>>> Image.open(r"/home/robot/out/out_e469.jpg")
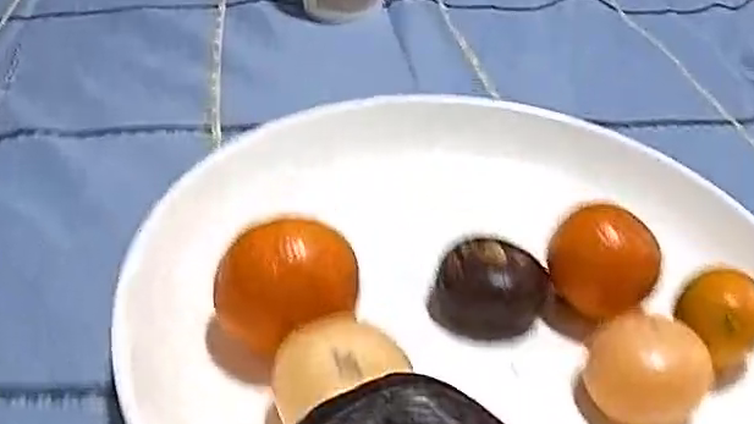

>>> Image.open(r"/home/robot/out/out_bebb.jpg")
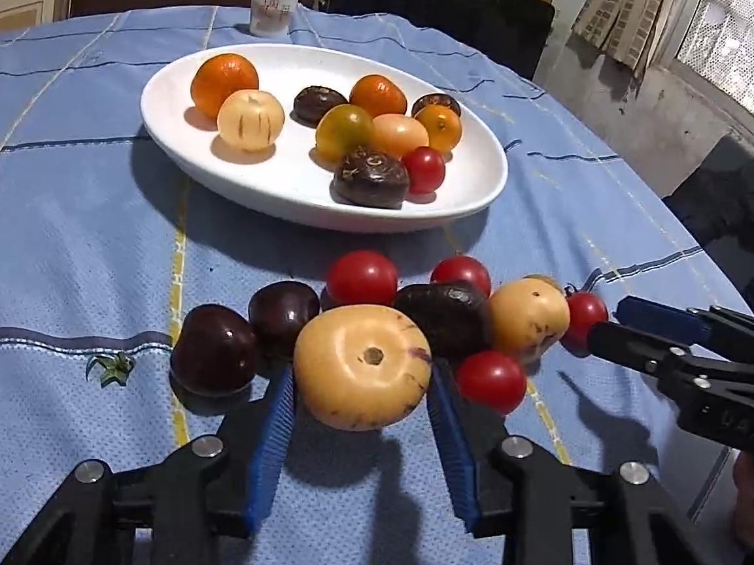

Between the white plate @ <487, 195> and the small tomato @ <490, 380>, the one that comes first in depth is the small tomato.
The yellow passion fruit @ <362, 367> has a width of 3.9 cm.
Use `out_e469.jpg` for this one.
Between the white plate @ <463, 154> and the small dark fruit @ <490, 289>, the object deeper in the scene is the white plate.
